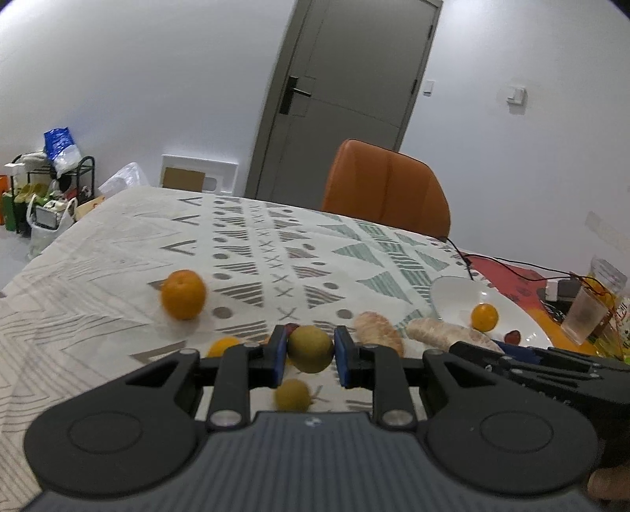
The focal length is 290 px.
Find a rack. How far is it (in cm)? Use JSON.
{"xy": [86, 166], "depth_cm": 129.6}
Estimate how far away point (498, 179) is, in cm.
101.2
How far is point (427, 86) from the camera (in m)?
1.479
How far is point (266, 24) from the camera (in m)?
1.218
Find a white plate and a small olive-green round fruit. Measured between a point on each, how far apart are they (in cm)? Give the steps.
White plate: pixel (453, 295), depth ~ 36.5 cm
Small olive-green round fruit: pixel (309, 347), depth ~ 12.7 cm
Gap in the image plane ~ 19.4 cm
Depth gap = 36.5 - 12.7 = 23.8 cm
Total distance = sqrt(gap in the image plane**2 + depth gap**2) = sqrt(19.4**2 + 23.8**2) = 30.7 cm
